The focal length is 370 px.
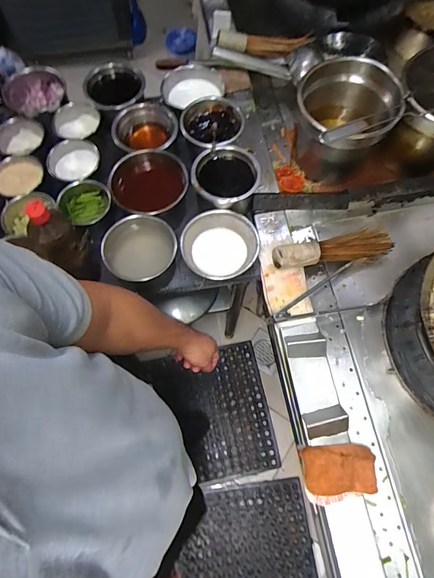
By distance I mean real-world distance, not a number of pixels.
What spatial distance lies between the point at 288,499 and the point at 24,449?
1.38 metres

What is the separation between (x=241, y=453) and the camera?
1.44m

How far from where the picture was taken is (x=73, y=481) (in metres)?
0.27

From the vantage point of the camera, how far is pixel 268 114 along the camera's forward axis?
110.9 cm

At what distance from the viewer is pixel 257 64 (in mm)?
1043

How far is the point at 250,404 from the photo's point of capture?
1501 mm

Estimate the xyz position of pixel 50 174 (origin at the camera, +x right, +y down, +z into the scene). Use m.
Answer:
(-0.410, -0.281, 0.902)

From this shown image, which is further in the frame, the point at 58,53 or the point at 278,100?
the point at 58,53

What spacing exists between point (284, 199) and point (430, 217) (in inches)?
15.54

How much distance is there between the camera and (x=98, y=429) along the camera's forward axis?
0.31 metres

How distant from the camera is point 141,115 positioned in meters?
0.94

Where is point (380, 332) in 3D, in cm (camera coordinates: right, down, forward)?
(37.8, 10.0, 84.9)

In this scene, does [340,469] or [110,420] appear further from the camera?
[340,469]

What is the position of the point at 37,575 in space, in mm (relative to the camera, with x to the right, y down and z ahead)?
(-111, 178, 227)

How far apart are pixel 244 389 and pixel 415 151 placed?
1048 mm

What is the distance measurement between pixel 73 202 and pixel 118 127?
0.22 metres

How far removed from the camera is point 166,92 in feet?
3.45

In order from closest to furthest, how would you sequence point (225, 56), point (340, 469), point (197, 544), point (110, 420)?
point (110, 420) < point (340, 469) < point (225, 56) < point (197, 544)

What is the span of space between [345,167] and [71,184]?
2.260ft

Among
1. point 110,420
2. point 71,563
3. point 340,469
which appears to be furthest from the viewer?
point 340,469

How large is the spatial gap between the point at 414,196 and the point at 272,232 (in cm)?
39.5

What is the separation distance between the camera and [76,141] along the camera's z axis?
90.5 centimetres

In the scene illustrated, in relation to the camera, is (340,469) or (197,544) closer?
(340,469)
